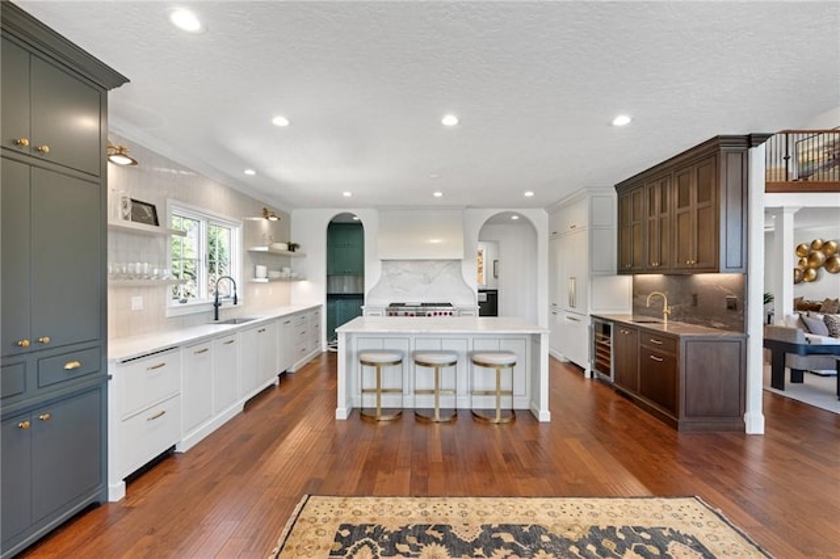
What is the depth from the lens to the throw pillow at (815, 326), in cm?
529.3
